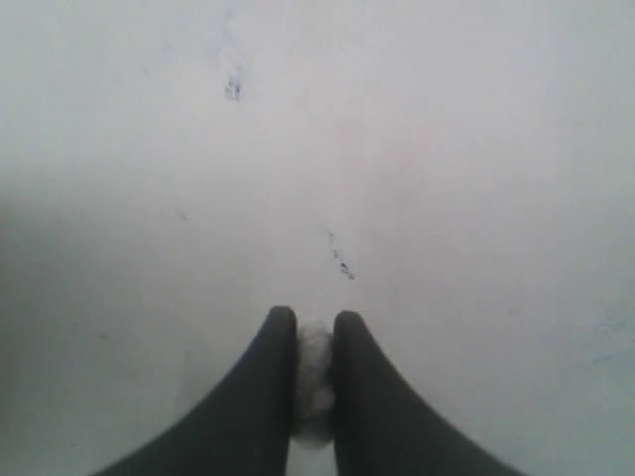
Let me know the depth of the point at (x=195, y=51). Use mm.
165 mm

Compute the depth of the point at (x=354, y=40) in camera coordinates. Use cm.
16.1 cm

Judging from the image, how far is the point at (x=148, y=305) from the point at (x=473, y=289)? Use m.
0.105 m

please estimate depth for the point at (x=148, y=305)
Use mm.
162 mm

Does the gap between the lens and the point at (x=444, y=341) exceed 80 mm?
yes

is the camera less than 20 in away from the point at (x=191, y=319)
yes

